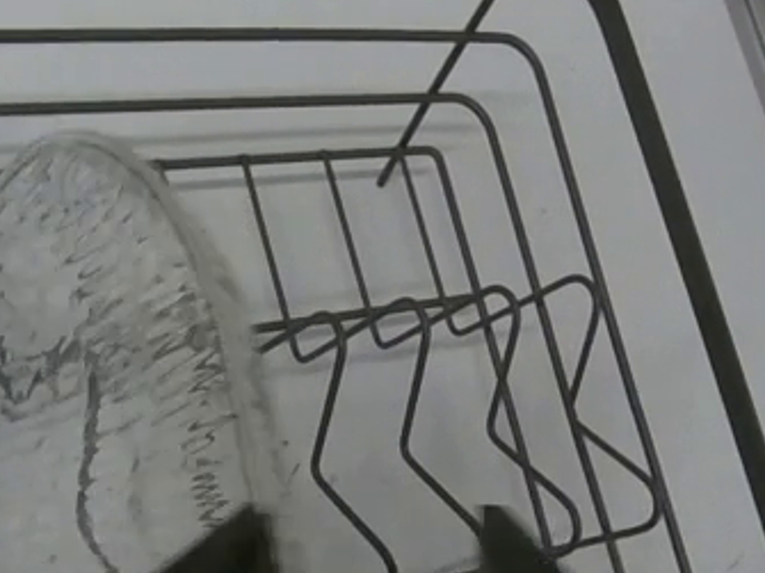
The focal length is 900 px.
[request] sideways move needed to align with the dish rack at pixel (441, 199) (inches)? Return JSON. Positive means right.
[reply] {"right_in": 0.7}
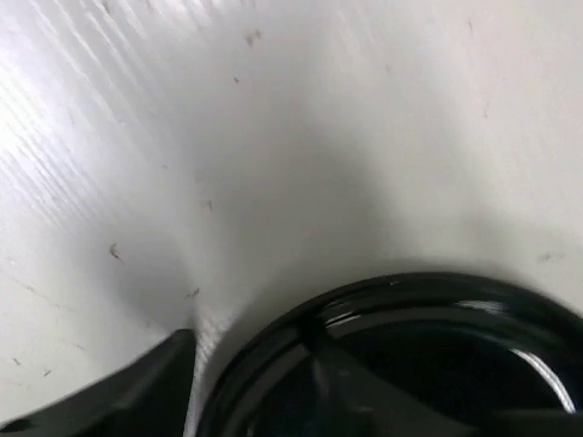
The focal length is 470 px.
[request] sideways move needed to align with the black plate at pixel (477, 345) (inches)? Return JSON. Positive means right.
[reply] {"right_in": 2.8}
